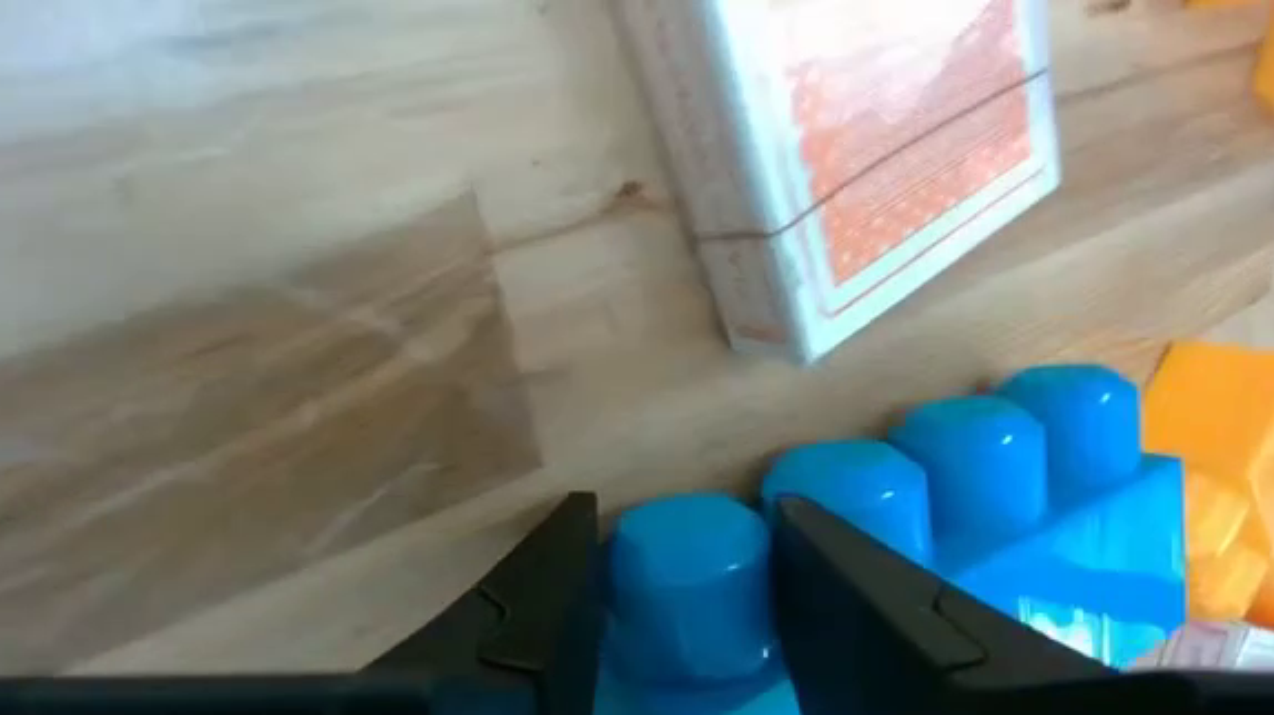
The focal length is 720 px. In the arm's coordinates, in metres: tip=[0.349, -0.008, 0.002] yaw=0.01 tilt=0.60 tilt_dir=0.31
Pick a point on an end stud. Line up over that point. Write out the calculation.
End stud: pixel (689, 598)
Where the gripper would land: (692, 532)
Error right in the picture ~ -0.012 m
Error up in the picture ~ -0.002 m
Picture right, in the arm's axes = (cos(yaw), sin(yaw)) = (cos(0.01), sin(0.01)) = (1.000, 0.010)
Picture up, in the arm's axes = (-sin(yaw), cos(yaw)) = (-0.010, 1.000)
Move = error right * picture right + error up * picture up = -0.012 * (1.000, 0.010) + (-0.002) * (-0.010, 1.000) = (-0.012, -0.002) m
Target = tip + move = (0.349, -0.008) + (-0.012, -0.002) = (0.337, -0.010) m
Distance to move = sqrt((-0.012)**2 + (-0.002)**2) = 0.012 m
Already lined up (within 0.02 m)? 0.012 < 0.02, so yes
